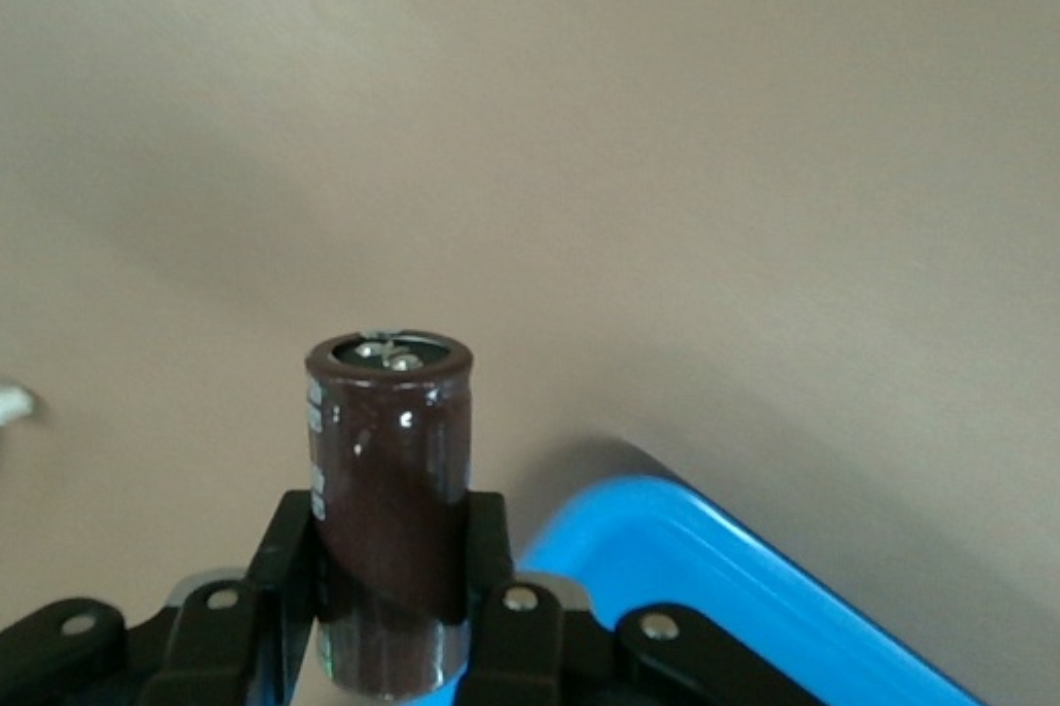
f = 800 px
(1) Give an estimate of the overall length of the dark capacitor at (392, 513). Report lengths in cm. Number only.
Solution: 6.4
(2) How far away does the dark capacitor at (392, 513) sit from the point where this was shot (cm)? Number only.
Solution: 13.3
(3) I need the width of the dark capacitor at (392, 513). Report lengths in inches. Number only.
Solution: 1.1
